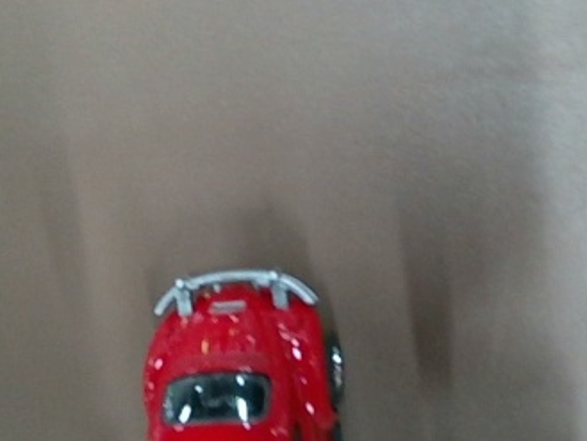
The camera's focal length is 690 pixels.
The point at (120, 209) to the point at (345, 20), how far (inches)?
3
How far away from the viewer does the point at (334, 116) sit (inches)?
7
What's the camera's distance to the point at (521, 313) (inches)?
6
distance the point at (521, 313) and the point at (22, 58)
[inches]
6
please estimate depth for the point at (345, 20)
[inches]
6
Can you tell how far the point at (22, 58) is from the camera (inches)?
7
